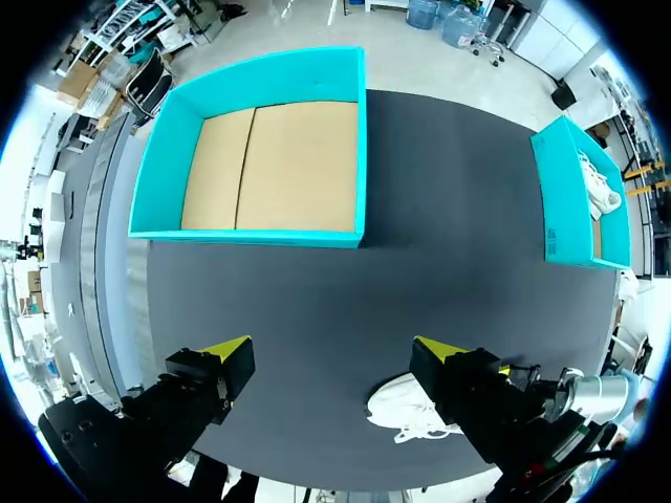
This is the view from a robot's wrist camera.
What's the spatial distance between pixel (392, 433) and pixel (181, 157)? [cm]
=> It's about 72.1 cm.
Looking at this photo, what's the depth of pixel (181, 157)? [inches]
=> Approximately 13.7 in.
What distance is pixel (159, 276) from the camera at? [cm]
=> Maybe 39.2 cm.
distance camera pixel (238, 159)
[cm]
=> About 36.8 cm from the camera.
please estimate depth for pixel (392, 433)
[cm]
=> About 33.9 cm.
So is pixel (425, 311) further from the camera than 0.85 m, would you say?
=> No.
